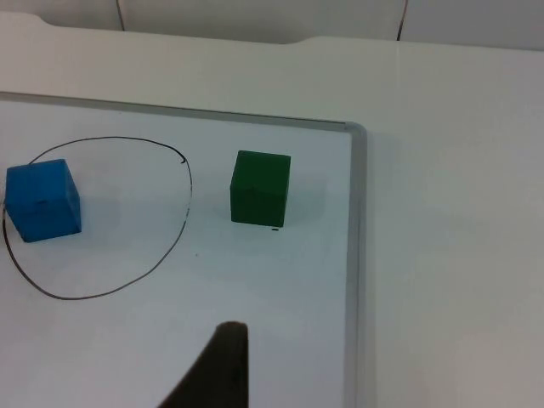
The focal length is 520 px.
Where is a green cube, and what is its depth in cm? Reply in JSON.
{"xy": [261, 188], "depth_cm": 44.7}
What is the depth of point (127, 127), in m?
0.575
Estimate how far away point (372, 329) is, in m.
0.415
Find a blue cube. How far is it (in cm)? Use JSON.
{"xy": [42, 200], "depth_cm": 43.2}
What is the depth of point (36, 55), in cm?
67.6
